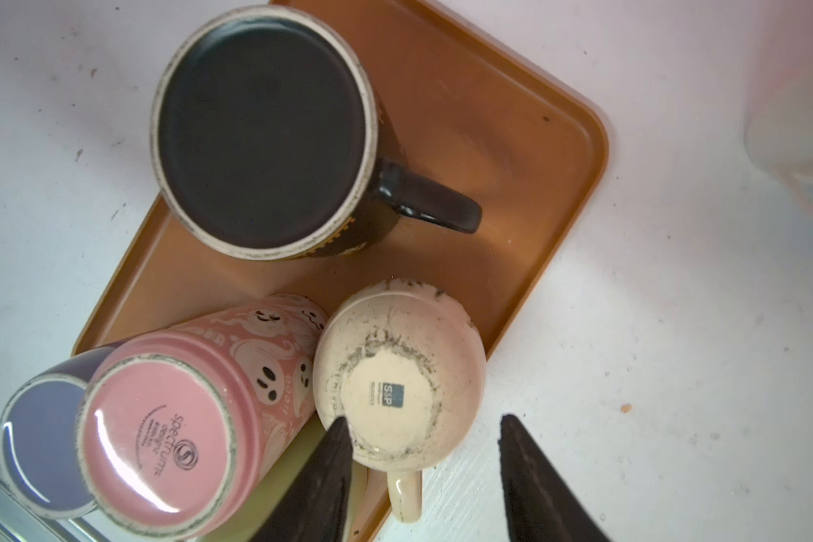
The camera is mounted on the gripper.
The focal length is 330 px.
Sharing only one half of the picture, right or left, which half would mostly show the mug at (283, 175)?
Answer:
left
If you cut the picture in two and binned the half without the mug, which half, right or left, did you bin?
Answer:
right
